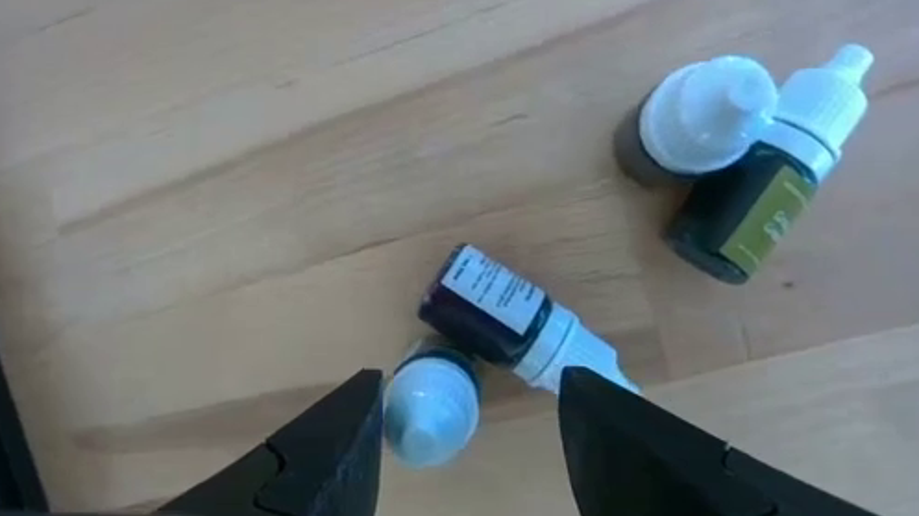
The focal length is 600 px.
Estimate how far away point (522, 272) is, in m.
0.135
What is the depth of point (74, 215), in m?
0.151
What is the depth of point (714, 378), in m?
0.131
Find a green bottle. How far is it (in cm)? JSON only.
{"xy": [764, 200], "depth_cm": 11.0}
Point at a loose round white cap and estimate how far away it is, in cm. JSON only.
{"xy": [431, 405], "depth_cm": 10.9}
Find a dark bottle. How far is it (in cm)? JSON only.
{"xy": [490, 311], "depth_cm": 11.9}
